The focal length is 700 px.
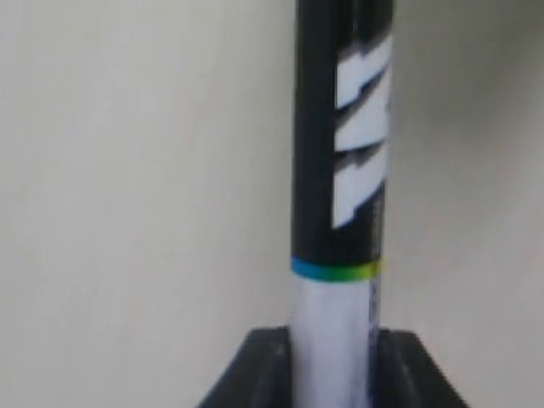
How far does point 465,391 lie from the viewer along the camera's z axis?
15.3cm

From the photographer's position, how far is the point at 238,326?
0.610 feet

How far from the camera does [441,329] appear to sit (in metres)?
0.156

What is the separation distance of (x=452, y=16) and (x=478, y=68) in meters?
0.013

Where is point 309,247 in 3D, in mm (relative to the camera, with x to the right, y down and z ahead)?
(5, 6, 99)

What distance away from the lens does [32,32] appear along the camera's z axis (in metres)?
0.224

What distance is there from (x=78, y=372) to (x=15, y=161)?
6.8 cm

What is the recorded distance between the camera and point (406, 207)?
0.521 ft

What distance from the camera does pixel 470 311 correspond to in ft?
0.498

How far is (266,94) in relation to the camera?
0.179m

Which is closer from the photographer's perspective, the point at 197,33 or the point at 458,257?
the point at 458,257

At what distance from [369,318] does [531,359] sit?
0.202 feet

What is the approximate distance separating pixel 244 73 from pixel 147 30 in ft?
0.116

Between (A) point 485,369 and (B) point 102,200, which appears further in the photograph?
(B) point 102,200

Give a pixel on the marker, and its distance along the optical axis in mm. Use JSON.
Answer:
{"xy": [322, 98], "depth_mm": 92}

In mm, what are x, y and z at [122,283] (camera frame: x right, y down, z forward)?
(-42, 23, 207)

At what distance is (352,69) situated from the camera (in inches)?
3.56

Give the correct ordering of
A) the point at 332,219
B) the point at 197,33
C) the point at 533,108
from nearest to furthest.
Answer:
the point at 332,219 < the point at 533,108 < the point at 197,33
